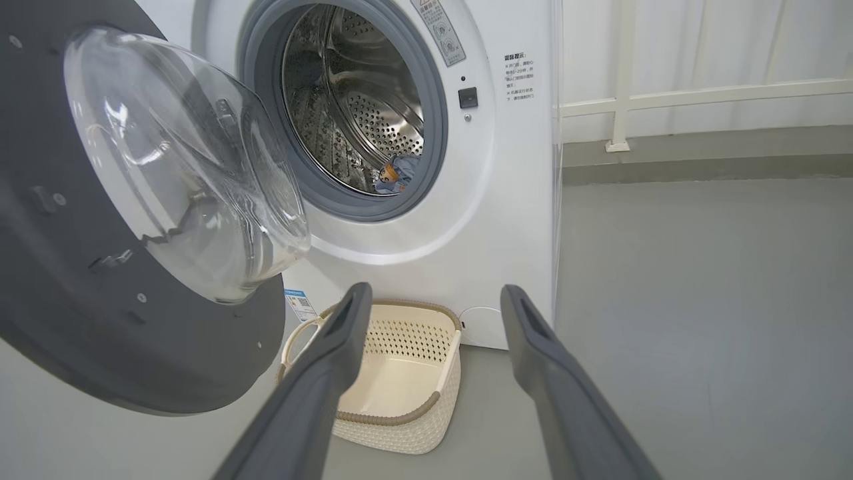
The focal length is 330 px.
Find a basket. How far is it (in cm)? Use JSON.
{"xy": [398, 402], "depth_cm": 55.8}
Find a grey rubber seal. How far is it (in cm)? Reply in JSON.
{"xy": [256, 77], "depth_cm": 45.5}
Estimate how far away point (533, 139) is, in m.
0.362
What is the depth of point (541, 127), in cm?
35.3
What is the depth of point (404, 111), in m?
0.709
